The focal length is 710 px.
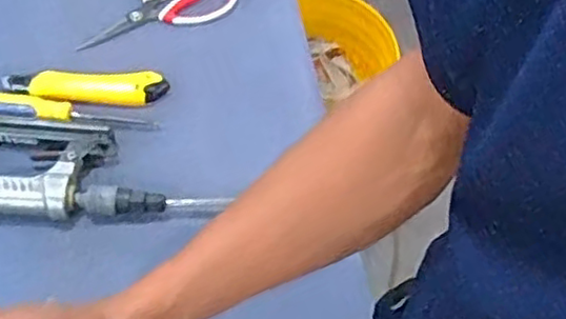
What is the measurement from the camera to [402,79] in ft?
1.355

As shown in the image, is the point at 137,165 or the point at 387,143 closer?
the point at 387,143

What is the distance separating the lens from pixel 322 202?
0.429 meters

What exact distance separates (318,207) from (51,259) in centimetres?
32.7

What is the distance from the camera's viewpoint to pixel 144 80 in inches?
29.63

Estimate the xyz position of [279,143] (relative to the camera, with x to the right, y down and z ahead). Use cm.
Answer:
(-0.4, -1.7, 74.6)

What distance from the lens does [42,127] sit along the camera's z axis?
706 mm

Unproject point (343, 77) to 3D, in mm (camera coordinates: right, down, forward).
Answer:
(123, -166, 1428)

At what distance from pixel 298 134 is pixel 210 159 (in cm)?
9.8

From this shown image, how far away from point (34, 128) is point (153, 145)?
0.116 m

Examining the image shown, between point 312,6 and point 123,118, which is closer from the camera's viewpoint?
point 123,118

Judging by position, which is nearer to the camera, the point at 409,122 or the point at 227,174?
the point at 409,122

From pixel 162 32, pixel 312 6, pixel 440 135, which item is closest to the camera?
pixel 440 135

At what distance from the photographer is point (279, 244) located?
0.431m

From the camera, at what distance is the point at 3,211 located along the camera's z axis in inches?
26.00

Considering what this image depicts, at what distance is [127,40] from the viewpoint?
79.0cm

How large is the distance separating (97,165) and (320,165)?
33.9 centimetres

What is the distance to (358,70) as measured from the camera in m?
1.513

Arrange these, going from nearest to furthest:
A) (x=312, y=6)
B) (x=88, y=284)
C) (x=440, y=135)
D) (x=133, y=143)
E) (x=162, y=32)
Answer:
1. (x=440, y=135)
2. (x=88, y=284)
3. (x=133, y=143)
4. (x=162, y=32)
5. (x=312, y=6)

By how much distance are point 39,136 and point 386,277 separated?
1.192ft

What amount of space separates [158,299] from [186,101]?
14.37 inches

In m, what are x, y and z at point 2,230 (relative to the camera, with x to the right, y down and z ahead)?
(-0.260, 0.065, 0.661)

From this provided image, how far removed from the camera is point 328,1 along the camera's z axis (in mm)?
1368
